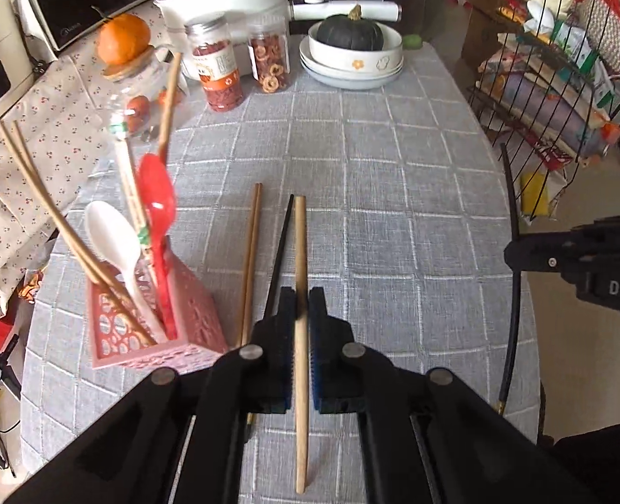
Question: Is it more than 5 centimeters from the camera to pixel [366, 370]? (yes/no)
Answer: Yes.

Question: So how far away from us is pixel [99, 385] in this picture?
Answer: 20.9 centimeters.

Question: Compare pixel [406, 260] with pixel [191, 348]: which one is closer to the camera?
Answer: Pixel [191, 348].

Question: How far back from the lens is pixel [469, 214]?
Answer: 28.3 centimeters.

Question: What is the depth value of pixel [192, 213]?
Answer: 29.4 centimeters.

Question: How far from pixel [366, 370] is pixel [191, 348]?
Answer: 13.4 centimeters.

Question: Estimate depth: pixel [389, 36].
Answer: 34.1 centimeters.

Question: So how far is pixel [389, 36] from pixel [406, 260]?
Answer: 35.5 centimeters.

